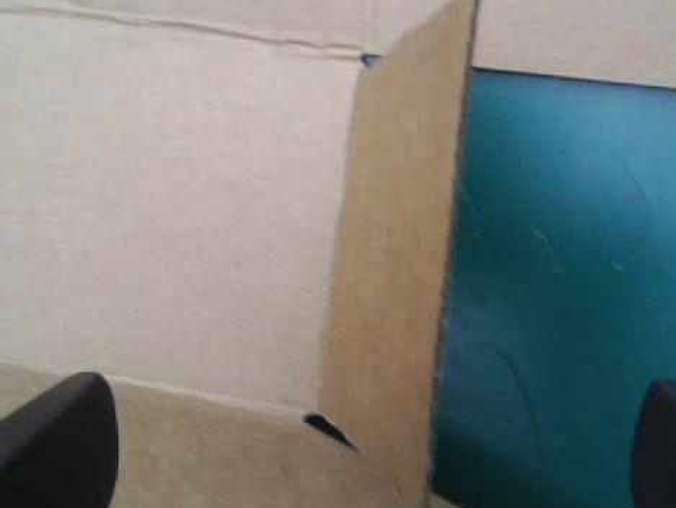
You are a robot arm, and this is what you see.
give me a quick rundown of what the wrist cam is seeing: Close-up of an open cardboard box with one flap standing up near the middle of the view. To the right of the flap is a smooth surface with some scuff marks. Dark gripper fingers show at the lower left and lower right edges.
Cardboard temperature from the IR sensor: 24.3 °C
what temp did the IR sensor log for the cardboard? The IR sensor logged 24.3 °C for the cardboard.
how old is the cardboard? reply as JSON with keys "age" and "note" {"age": null, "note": "can't tell the cardboard's age from a photo"}
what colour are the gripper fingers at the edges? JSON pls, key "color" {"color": "black"}
Let me know how far beyond the surface at (497, 51) the surface at (61, 212) sits along the viewing direction. Give it in cm. A rough figure will do. Answer in JSON. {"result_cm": 4}
